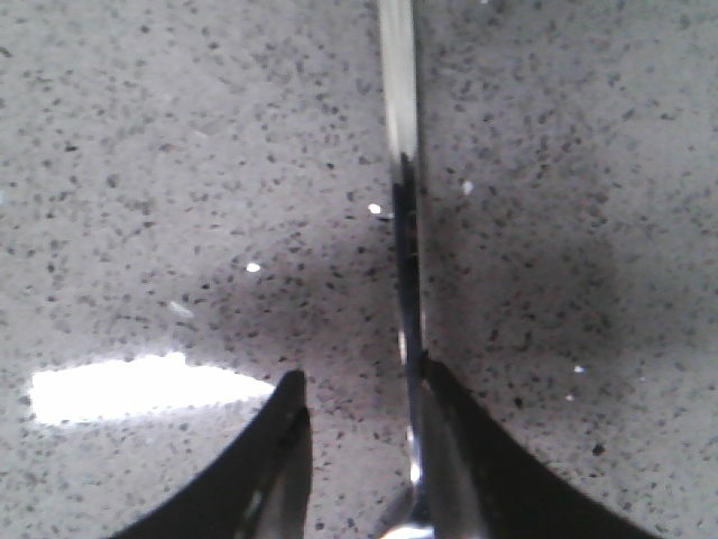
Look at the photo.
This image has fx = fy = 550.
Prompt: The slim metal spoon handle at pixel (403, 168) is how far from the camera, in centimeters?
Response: 15.1 centimeters

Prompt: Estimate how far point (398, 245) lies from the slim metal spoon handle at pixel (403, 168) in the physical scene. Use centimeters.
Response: 2.1 centimeters

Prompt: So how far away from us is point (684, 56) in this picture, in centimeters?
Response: 15.1 centimeters

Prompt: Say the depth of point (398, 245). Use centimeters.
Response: 15.3 centimeters

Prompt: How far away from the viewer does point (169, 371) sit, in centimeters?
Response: 15.6 centimeters

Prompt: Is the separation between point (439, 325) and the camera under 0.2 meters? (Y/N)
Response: Y

